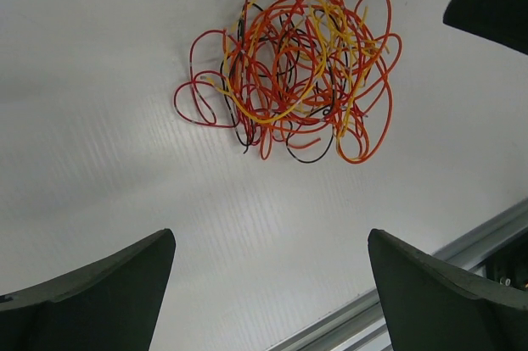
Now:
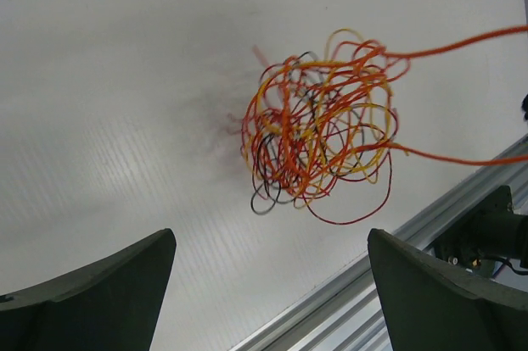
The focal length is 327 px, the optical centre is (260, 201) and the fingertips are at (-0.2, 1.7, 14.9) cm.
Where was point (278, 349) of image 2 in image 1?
out of view
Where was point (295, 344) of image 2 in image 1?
[333, 349]
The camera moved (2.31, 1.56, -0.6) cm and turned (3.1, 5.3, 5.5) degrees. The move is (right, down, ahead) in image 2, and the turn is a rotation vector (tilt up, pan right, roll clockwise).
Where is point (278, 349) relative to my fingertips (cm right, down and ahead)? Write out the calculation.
Same point in image 1: out of view, so can't triangulate
Estimated depth ≈ 33.3 cm
Right of the camera ≈ 2.0 cm
Down from the camera ≈ 15.2 cm
From the fingertips = (right, down, depth) - fingertips = (2.0, 15.2, 33.3) - (-0.2, 1.7, 14.9) = (2.2, 13.5, 18.4) cm
Would the fingertips close on that exact spot? no
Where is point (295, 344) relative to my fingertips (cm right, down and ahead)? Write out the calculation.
Same point in image 1: (333, 349)
Lens distortion: small
Corrected for the turn = (333, 349) rotated by (-3.1, -5.3, -5.5) degrees = (318, 362)
Disparity in x = 318 - 295 = 23 px
Pixels from centre = 318 - 260 = 58 px
Depth = (focal length × move right - pixels from centre × move ahead) / disparity = (327 × 2.31 - 58 × (-0.6)) / 23 = (755.37 - (-34.8)) / 23 = 790.17 / 23 = 34.4 cm
Right of the camera ≈ 3.8 cm
Down from the camera ≈ 15.2 cm
From the fingertips = (right, down, depth) - fingertips = (3.8, 15.2, 34.4) - (-0.2, 1.7, 14.9) = (4.0, 13.5, 19.5) cm
Would the fingertips close on that exact spot? no
